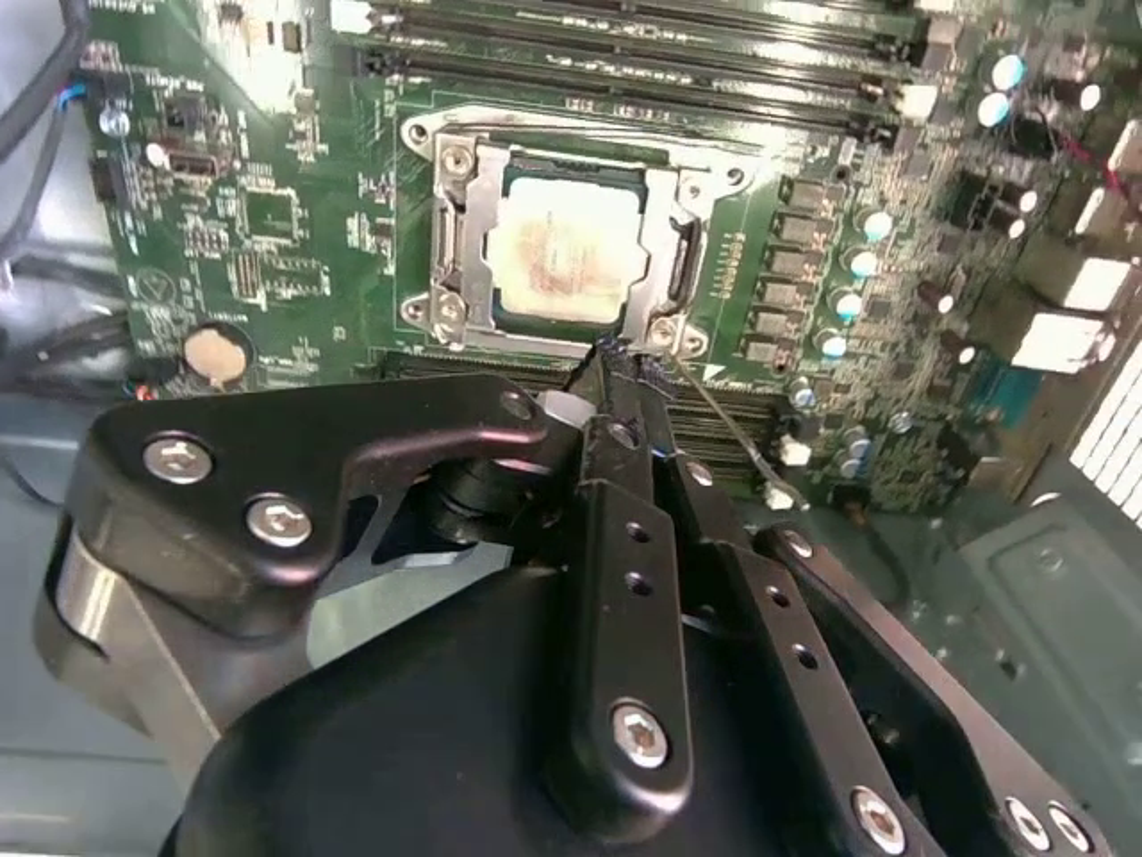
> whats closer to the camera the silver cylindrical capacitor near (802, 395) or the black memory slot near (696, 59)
the black memory slot
